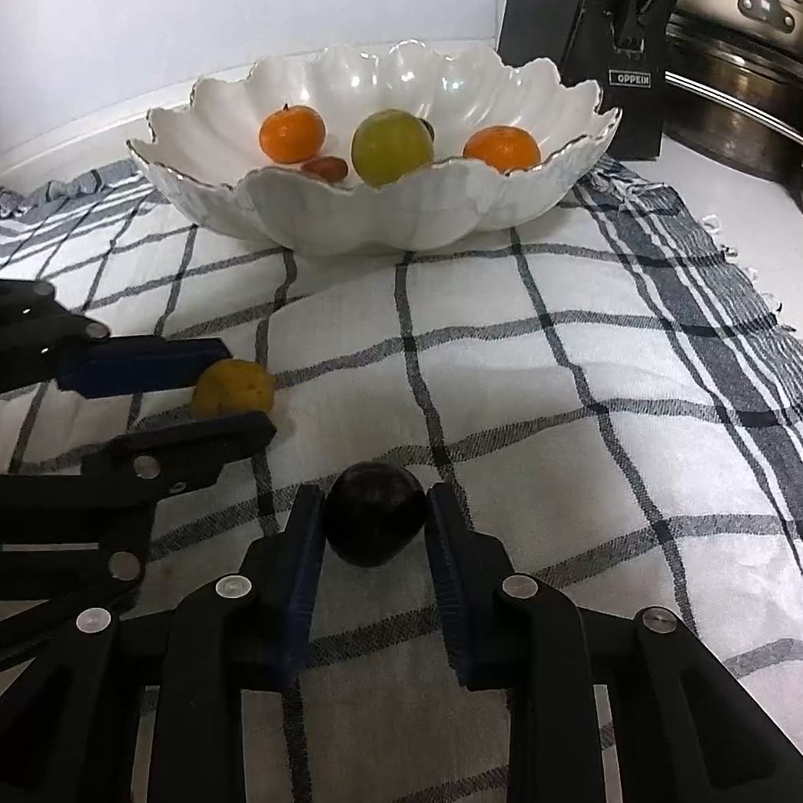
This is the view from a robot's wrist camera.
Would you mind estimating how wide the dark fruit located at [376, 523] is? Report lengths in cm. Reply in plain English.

The real-world width of the dark fruit located at [376, 523] is close to 2.9 cm.

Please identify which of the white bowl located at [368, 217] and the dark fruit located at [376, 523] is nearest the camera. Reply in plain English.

Out of the white bowl located at [368, 217] and the dark fruit located at [376, 523], closest to the camera is the dark fruit.

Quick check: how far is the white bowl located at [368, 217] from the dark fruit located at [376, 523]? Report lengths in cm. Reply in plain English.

Taking depth into account, the white bowl located at [368, 217] and the dark fruit located at [376, 523] are 11.4 cm apart.

